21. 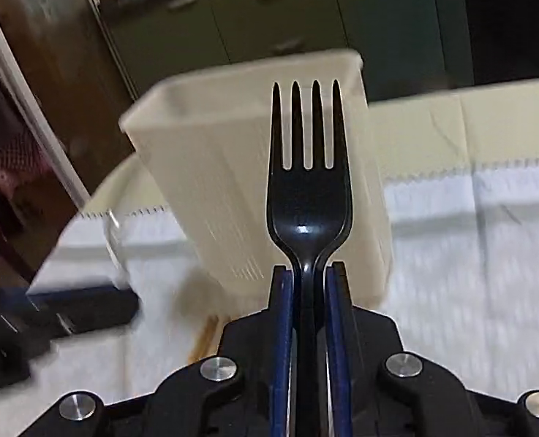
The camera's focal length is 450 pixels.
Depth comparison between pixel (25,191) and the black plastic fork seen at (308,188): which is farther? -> pixel (25,191)
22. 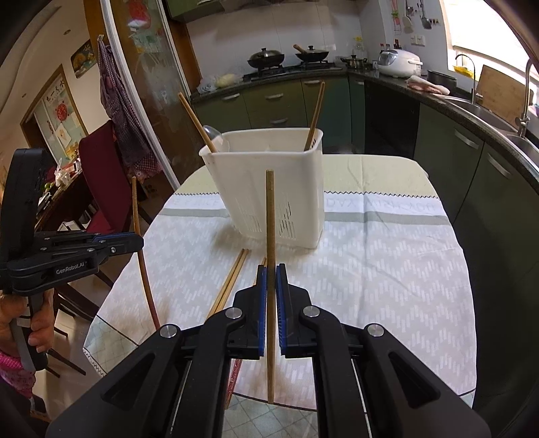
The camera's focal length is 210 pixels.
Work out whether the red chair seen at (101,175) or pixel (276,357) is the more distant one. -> the red chair seen at (101,175)
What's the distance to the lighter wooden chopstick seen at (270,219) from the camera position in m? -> 0.122 meters
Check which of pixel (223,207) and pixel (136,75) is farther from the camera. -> pixel (136,75)
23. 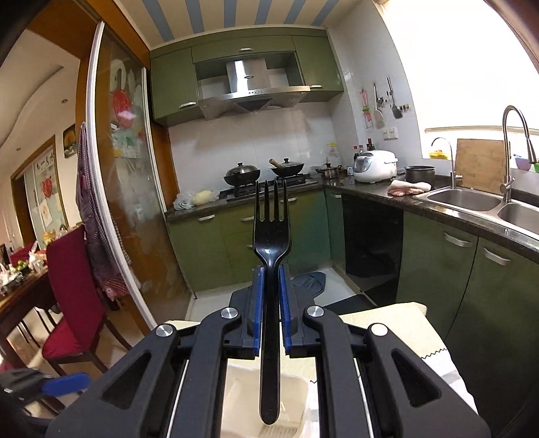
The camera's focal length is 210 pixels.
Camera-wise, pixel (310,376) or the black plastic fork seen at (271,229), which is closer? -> the black plastic fork seen at (271,229)
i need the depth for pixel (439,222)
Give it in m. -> 0.573 meters
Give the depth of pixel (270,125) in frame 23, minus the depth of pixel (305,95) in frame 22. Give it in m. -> 0.551 meters
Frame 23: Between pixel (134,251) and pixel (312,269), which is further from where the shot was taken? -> pixel (312,269)
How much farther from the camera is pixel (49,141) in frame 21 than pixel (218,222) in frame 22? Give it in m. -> 0.654 meters
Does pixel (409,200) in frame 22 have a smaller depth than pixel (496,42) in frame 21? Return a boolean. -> true
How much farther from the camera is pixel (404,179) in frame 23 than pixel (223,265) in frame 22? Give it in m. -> 0.730 meters
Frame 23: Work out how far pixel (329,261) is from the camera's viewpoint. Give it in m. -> 1.836 meters
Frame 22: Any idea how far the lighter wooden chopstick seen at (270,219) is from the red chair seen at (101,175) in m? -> 1.152 meters
